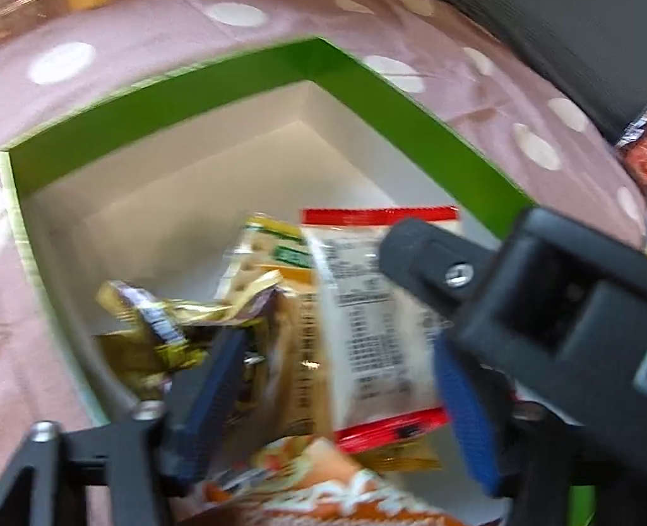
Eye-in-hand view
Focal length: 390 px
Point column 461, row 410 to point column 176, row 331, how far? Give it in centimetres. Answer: 8.9 cm
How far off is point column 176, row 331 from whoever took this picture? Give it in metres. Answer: 0.120 m
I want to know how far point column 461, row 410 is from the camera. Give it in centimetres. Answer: 8.4 cm
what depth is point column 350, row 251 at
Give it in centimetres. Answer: 13.5 cm
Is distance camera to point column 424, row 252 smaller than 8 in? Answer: Yep
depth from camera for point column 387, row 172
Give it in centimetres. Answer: 23.6 cm
